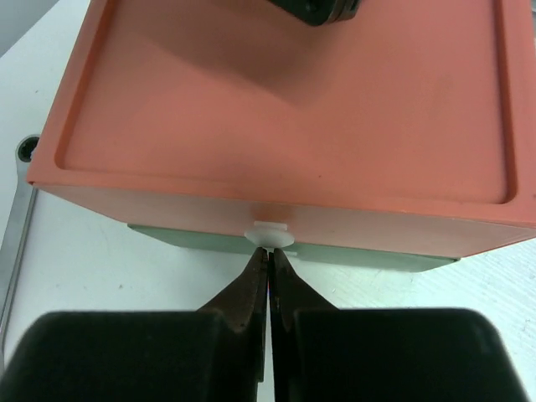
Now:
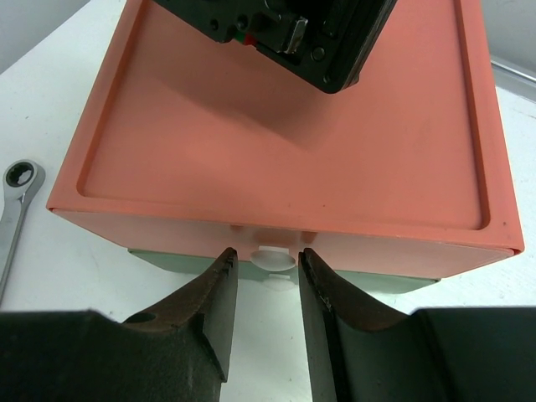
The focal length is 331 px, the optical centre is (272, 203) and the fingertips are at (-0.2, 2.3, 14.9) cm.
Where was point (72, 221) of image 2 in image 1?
[59, 196]
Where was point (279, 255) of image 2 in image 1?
[276, 231]
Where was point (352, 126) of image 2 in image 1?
[352, 82]
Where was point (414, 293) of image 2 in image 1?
[432, 272]
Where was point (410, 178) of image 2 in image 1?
[421, 143]
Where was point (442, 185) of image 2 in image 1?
[460, 151]
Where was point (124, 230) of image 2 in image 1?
[117, 205]
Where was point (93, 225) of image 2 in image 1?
[82, 200]
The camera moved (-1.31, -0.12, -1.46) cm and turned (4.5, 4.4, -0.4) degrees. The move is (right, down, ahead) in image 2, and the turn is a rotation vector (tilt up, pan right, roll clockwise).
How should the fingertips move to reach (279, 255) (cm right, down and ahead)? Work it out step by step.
Same point in image 1: (276, 231)
Lens distortion: small
With the camera's turn undone = (276, 231) rotated by (-4.5, -4.4, 0.4) degrees = (250, 257)
Parallax in x = 250 - 279 = -29 px
Pixels from centre = 250 - 272 = -22 px
Depth = (focal length · move right - pixels from centre · move ahead) / parallax = (331 · (-1.31) - (-22) · (-1.46)) / (-29) = (-433.61 - 32.12) / (-29) = -465.73 / (-29) = 16.1 cm
Right of the camera = (x - centre x) · depth / focal length = (279 - 272) · 16.1 / 331 = 0.3 cm
Down from the camera = (y - centre y) · depth / focal length = (255 - 203) · 16.1 / 331 = 2.5 cm
From the fingertips = (right, down, depth) - fingertips = (0.3, 2.5, 16.1) - (-0.2, 2.3, 14.9) = (0.5, 0.2, 1.2) cm
Between the fingers? maybe
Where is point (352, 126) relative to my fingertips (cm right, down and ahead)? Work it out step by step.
Same point in image 1: (352, 82)
Lens distortion: small
With the camera's turn undone = (352, 82) rotated by (-4.5, -4.4, 0.4) degrees = (325, 113)
Parallax in x = 325 - 352 = -27 px
Pixels from centre = 325 - 272 = 53 px
Depth = (focal length · move right - pixels from centre · move ahead) / parallax = (331 · (-1.31) - 53 · (-1.46)) / (-27) = (-433.61 - (-77.38)) / (-27) = -356.23 / (-27) = 13.2 cm
Right of the camera = (x - centre x) · depth / focal length = (352 - 272) · 13.2 / 331 = 3.2 cm
Down from the camera = (y - centre y) · depth / focal length = (126 - 203) · 13.2 / 331 = -3.1 cm
From the fingertips = (right, down, depth) - fingertips = (3.2, -3.1, 13.2) - (-0.2, 2.3, 14.9) = (3.4, -5.4, -1.7) cm
Between the fingers? no
